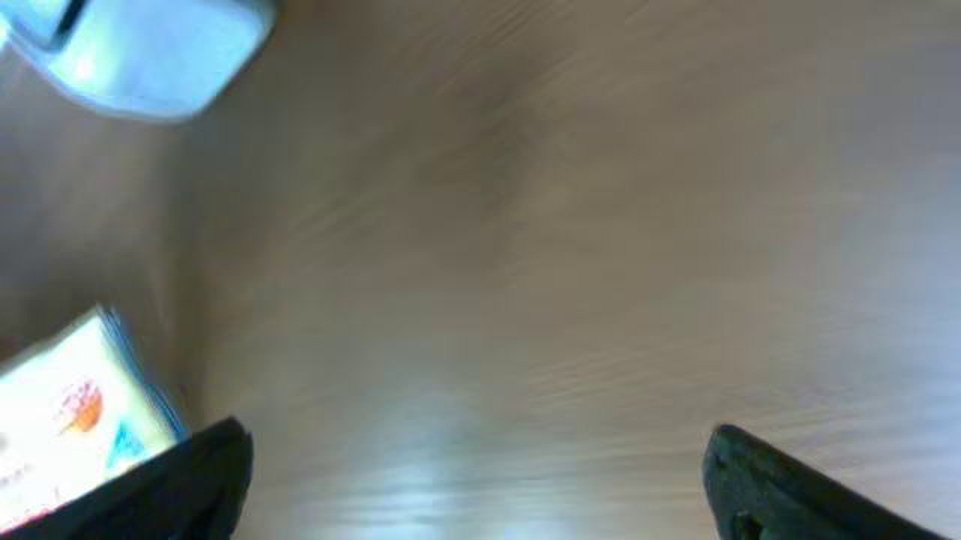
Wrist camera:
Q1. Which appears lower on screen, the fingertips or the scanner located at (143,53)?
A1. In the picture, the fingertips appear lower than the scanner located at (143,53).

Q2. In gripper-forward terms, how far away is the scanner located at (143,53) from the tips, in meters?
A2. Roughly 0.175 meters.

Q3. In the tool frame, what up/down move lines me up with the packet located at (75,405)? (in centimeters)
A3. Go 13.7 centimeters down.

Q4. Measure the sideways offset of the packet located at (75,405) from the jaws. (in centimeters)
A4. 25.8 centimeters to the left or so.

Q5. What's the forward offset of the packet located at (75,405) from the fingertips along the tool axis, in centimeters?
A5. About 17.1 centimeters, forward only.

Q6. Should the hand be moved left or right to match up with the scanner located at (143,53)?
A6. That's left.

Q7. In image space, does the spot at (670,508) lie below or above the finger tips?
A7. In the photo, the spot at (670,508) is below the finger tips.

